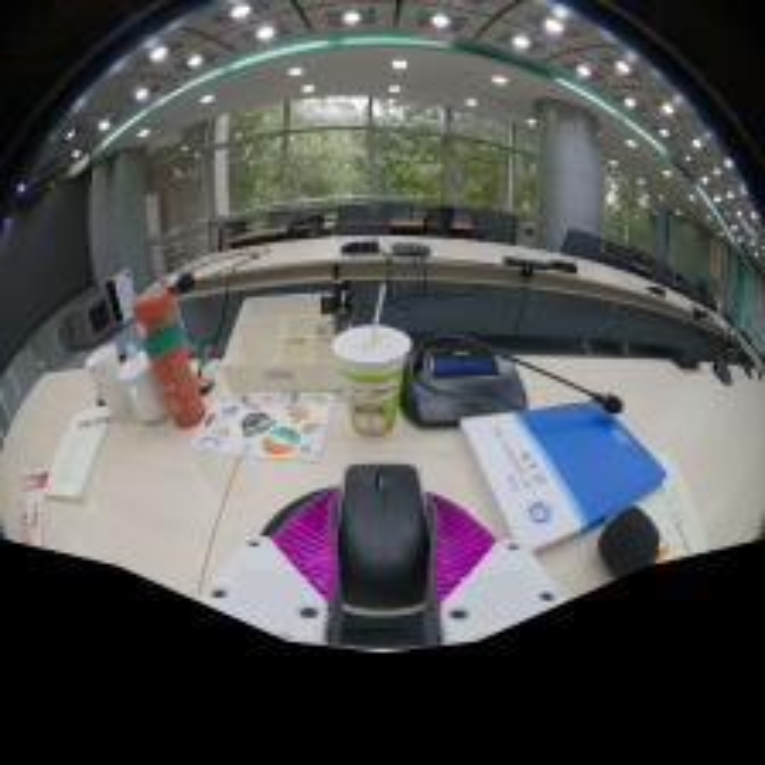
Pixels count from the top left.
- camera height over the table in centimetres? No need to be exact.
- 30 centimeters
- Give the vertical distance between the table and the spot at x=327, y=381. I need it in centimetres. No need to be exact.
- 2 centimeters
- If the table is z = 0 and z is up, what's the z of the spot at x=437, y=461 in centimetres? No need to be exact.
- 0 centimeters
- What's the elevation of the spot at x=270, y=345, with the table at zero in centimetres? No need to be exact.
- 7 centimeters
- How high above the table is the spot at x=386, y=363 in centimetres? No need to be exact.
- 13 centimeters
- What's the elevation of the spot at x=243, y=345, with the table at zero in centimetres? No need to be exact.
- 7 centimeters
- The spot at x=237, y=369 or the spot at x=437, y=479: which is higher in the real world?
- the spot at x=237, y=369
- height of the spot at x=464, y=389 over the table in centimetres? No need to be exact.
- 4 centimeters
